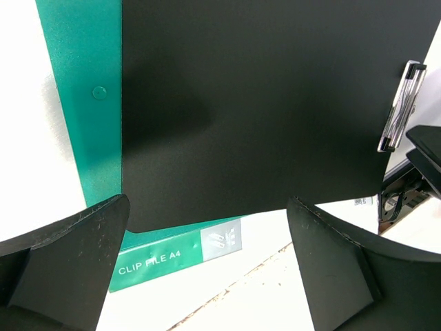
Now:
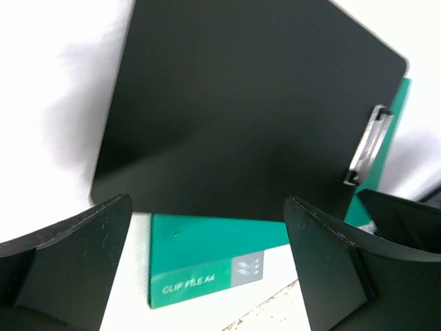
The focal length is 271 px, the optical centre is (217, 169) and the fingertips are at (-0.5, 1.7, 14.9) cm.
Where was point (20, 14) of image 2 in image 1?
out of view
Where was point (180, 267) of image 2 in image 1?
[139, 244]
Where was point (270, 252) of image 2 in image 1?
[249, 218]
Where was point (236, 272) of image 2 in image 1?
[207, 244]
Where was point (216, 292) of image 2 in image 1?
[184, 268]
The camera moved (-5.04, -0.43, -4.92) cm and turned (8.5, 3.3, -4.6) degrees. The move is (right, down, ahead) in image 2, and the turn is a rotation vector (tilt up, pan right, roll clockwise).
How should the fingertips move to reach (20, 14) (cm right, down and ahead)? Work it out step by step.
Same point in image 1: out of view, so can't triangulate
Estimated depth: about 15.0 cm
Right of the camera: about -11.1 cm
Down from the camera: about -8.7 cm
From the fingertips = (right, down, depth) - fingertips = (-11.1, -8.7, 15.0) - (-0.5, 1.7, 14.9) = (-10.6, -10.4, 0.1) cm
Is that point where the fingertips would close? no
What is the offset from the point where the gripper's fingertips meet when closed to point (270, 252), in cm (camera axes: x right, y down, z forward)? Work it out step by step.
Same point in image 1: (249, 218)
Lens distortion: small
With the camera's turn undone = (249, 218) rotated by (-8.5, -3.3, 4.6) degrees = (228, 263)
Disparity in x = 228 - 270 = -42 px
Pixels from centre = 228 - 217 = 11 px
Depth = (focal length * move right - pixels from centre * move ahead) / disparity = (271 * (-5.04) - 11 * (-4.92)) / (-42) = (-1365.84 - (-54.12)) / (-42) = -1311.72 / (-42) = 31.2 cm
Right of the camera = (x - centre x) * depth / focal length = (270 - 217) * 31.2 / 271 = 6.1 cm
Down from the camera = (y - centre y) * depth / focal length = (252 - 169) * 31.2 / 271 = 9.6 cm
From the fingertips = (right, down, depth) - fingertips = (6.1, 9.6, 31.2) - (-0.5, 1.7, 14.9) = (6.6, 7.9, 16.3) cm
Is that point where the fingertips would close? no
